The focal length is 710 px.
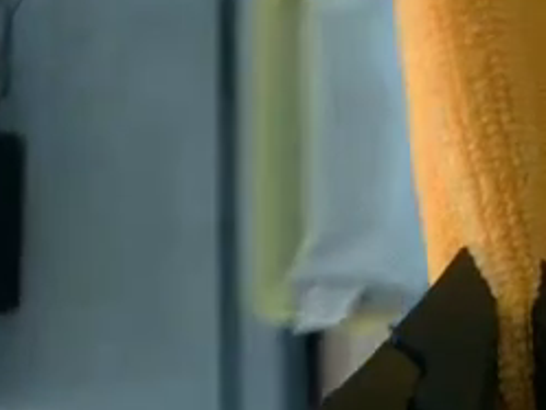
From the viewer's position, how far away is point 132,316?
225.1 centimetres

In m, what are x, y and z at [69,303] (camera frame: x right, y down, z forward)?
(-0.634, 0.313, 2.508)

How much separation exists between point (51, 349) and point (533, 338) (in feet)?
8.71

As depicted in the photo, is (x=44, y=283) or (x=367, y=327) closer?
(x=367, y=327)

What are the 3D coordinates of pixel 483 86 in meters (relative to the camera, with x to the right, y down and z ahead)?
(0.029, -0.016, 0.095)

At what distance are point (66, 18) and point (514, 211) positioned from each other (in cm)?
265.8

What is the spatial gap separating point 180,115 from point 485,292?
2.04 meters

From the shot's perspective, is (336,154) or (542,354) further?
(336,154)

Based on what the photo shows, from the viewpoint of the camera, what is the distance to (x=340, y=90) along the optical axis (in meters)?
0.36

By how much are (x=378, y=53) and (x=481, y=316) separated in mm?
290

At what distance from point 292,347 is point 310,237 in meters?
0.08

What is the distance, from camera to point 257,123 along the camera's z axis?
0.39 m

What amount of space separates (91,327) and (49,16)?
108.8cm

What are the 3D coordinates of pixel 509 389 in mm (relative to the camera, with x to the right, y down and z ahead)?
(29, 23, 84)

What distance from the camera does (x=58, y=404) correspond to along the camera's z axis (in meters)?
2.54

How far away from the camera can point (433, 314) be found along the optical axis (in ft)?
0.26

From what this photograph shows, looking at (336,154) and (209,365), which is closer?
(336,154)

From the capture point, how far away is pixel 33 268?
2.68 m

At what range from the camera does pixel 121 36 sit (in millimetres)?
2323

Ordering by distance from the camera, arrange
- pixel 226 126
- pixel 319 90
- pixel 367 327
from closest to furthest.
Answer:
pixel 367 327 → pixel 319 90 → pixel 226 126

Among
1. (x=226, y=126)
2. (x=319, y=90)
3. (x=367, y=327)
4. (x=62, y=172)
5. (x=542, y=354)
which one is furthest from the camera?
(x=62, y=172)

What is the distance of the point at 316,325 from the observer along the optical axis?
33.7cm

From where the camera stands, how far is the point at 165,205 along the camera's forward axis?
2141 millimetres
